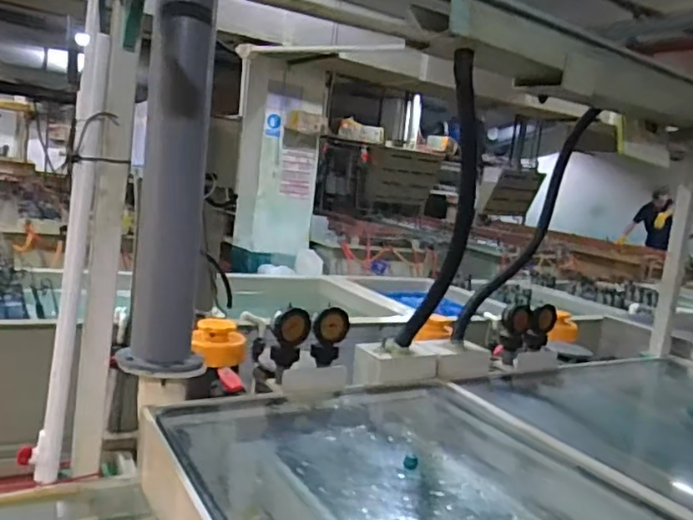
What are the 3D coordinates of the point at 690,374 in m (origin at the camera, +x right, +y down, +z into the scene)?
(1.077, 0.360, 1.882)

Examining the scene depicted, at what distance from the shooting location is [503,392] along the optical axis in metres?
1.347

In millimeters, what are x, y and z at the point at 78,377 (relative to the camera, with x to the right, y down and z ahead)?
(-449, 196, 1006)

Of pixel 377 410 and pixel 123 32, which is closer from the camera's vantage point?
pixel 123 32

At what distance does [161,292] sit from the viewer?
111.1 cm

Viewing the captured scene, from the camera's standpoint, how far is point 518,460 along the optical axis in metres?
1.103

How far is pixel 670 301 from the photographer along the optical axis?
1.781 metres

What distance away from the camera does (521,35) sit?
3.834ft

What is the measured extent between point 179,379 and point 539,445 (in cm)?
67.0

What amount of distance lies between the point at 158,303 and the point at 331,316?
0.337 metres

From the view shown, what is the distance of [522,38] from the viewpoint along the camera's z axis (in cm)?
117.4

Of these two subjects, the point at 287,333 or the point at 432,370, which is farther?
the point at 432,370

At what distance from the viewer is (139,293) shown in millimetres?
1141

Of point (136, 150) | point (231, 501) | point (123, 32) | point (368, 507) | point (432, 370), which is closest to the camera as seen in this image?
point (368, 507)

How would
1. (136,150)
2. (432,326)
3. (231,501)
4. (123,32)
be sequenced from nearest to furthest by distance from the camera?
1. (123,32)
2. (231,501)
3. (136,150)
4. (432,326)

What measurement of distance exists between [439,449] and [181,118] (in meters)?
0.737

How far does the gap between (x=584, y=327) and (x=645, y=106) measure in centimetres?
87.3

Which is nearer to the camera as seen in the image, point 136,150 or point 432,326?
point 136,150

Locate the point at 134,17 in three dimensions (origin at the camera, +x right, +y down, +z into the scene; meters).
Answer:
(-0.318, -0.365, 0.903)

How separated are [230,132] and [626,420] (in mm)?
1564

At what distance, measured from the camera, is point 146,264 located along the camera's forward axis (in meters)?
1.119

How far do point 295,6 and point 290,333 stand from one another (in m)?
0.599

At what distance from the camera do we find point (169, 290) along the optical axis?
3.648 feet
